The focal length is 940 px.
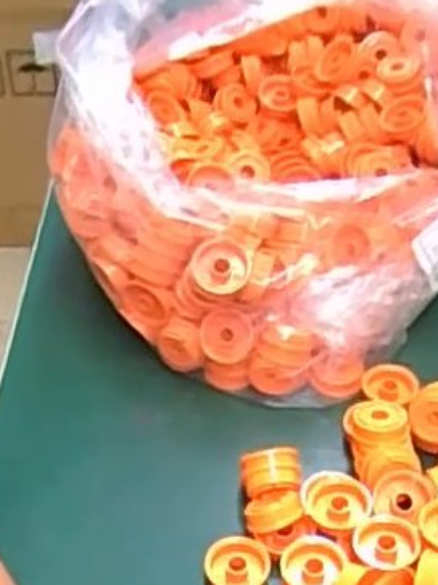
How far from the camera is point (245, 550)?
0.38 m

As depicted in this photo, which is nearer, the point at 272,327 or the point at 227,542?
the point at 227,542

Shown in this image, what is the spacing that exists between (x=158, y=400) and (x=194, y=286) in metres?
0.06

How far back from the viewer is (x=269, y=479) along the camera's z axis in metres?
0.39

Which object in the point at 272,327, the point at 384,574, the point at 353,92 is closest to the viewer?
the point at 384,574

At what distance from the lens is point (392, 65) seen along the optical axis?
1.781 feet

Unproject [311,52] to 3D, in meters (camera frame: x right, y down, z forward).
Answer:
(0.052, -0.135, 0.563)

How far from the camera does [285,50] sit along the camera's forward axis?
0.57m

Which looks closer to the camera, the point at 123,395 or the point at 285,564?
the point at 285,564

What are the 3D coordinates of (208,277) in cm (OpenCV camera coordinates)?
(-0.5, -0.6, 43.1)

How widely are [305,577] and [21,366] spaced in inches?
8.93

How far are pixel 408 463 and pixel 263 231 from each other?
12.5cm

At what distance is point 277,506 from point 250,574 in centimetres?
2.9

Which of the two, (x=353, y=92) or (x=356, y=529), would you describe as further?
(x=353, y=92)

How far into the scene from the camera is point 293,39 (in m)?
0.58

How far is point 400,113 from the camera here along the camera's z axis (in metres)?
0.53

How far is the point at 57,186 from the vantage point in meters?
0.48

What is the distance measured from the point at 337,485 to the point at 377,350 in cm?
8.9

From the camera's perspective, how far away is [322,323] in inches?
16.93

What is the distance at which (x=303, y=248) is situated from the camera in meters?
0.43

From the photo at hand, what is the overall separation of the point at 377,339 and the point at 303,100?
163mm

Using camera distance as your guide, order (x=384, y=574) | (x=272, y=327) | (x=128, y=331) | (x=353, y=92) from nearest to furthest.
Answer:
1. (x=384, y=574)
2. (x=272, y=327)
3. (x=128, y=331)
4. (x=353, y=92)

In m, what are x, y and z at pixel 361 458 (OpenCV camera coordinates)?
(0.061, 0.071, 0.400)
